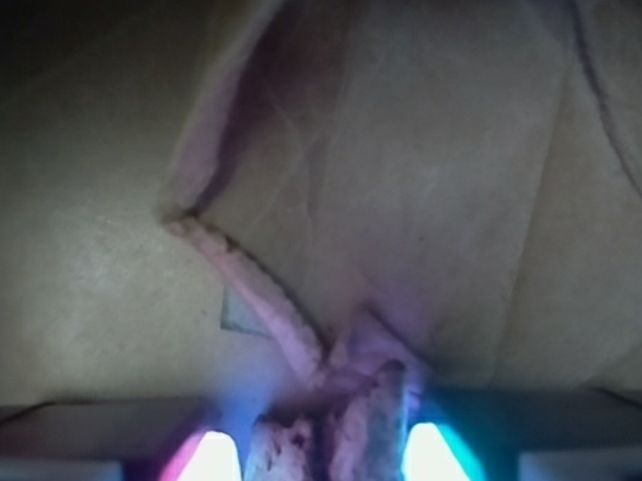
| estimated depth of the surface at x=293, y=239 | 6.7 cm. |
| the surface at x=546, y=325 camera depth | 6.5 cm. |
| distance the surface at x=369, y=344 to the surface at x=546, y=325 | 2.5 cm. |
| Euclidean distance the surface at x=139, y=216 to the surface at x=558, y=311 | 6.1 cm. |
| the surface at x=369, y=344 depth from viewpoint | 6.4 cm. |
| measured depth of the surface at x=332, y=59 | 6.8 cm. |
